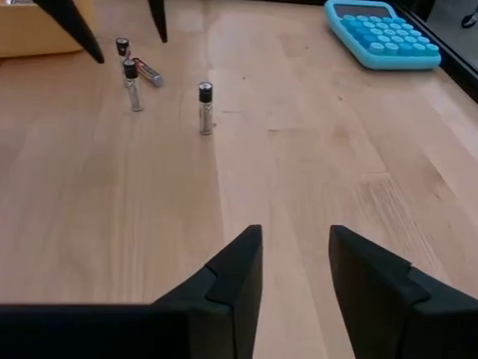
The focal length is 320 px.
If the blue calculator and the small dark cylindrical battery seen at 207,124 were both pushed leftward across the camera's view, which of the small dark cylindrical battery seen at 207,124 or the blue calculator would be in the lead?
the small dark cylindrical battery
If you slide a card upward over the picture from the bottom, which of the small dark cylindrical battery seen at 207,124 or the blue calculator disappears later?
the blue calculator
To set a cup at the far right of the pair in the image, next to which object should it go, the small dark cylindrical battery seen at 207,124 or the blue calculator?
the blue calculator
